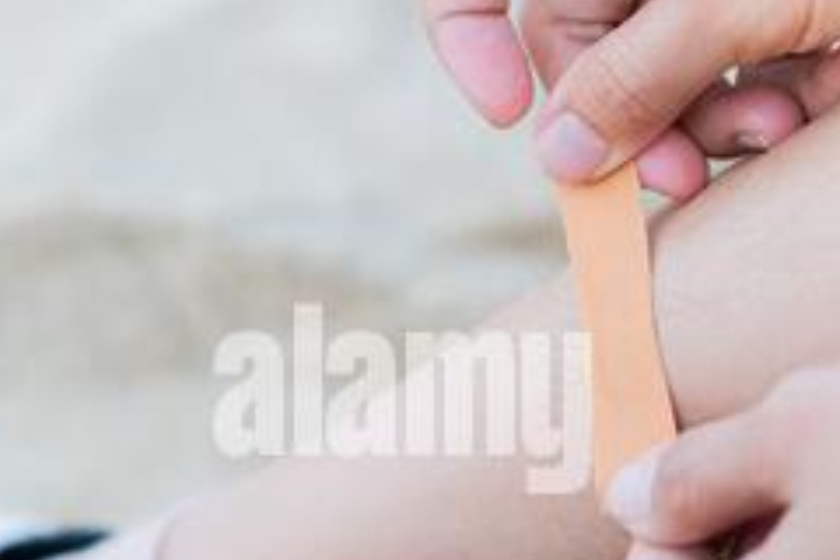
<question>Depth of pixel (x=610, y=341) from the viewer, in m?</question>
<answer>About 0.700 m</answer>
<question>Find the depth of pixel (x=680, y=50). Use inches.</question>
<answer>About 27.2 in</answer>
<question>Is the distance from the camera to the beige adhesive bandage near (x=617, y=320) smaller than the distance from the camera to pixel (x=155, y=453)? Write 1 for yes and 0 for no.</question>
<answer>1</answer>
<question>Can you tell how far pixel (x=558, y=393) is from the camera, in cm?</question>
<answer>About 71.4 cm</answer>
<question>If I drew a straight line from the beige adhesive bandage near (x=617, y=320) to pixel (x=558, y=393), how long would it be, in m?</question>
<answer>About 0.023 m</answer>
